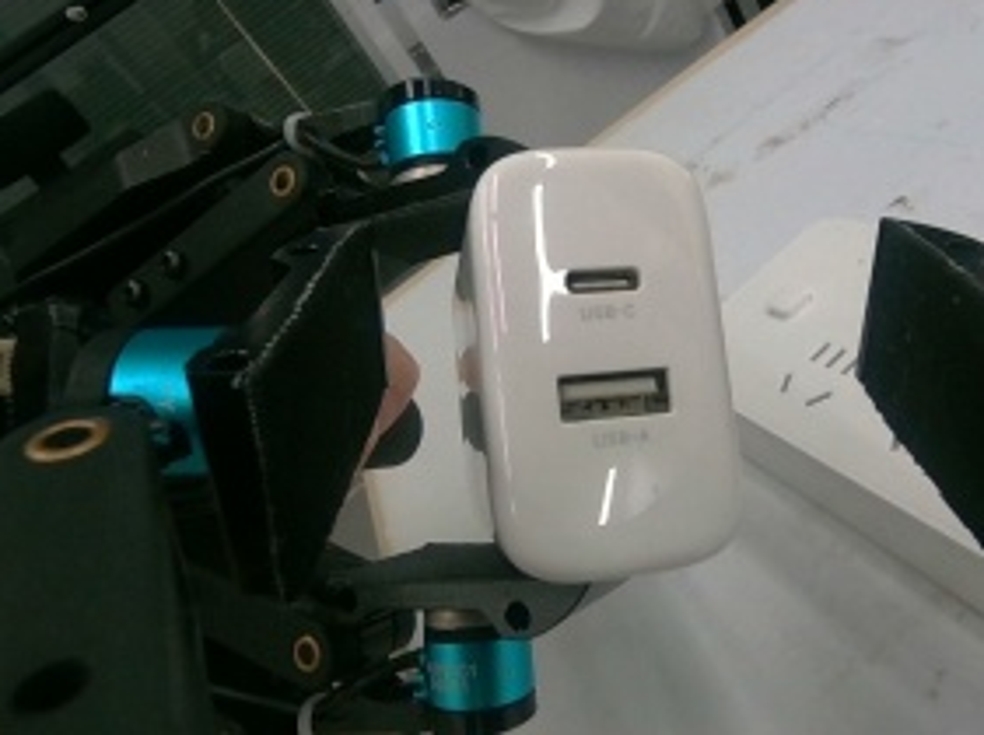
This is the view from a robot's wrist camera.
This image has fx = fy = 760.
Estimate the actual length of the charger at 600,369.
4.8 cm.
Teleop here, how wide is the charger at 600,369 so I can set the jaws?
2.8 cm.
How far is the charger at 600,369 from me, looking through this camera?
8.4 cm.
